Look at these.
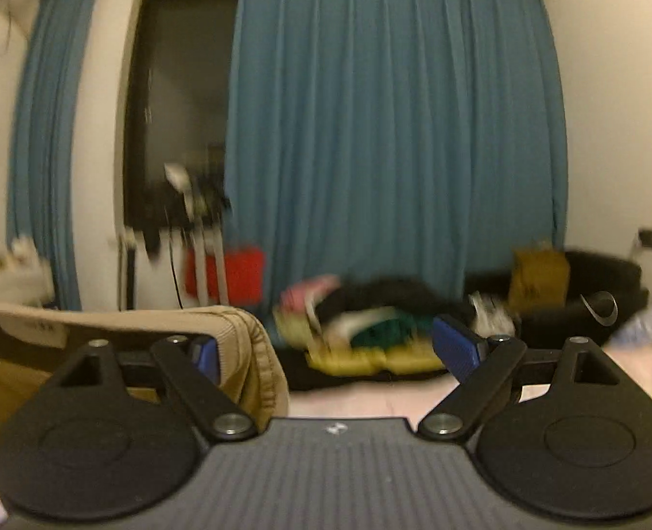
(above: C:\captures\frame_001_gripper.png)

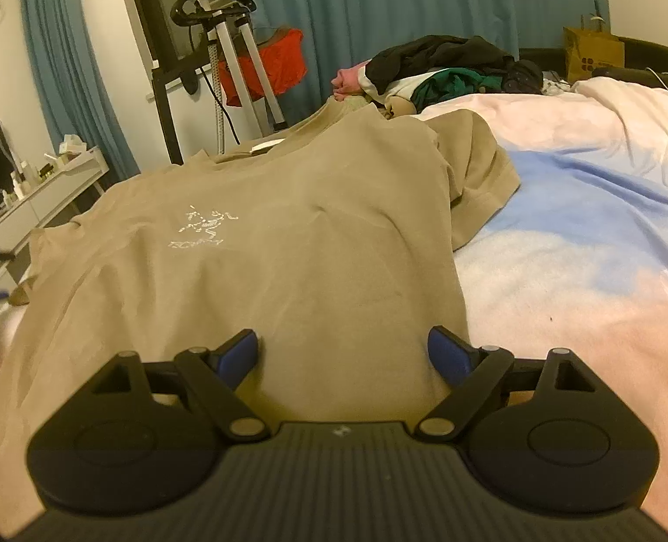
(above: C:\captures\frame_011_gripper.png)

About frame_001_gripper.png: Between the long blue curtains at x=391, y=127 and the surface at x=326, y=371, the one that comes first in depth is the surface at x=326, y=371.
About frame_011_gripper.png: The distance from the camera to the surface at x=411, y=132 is 0.21 m.
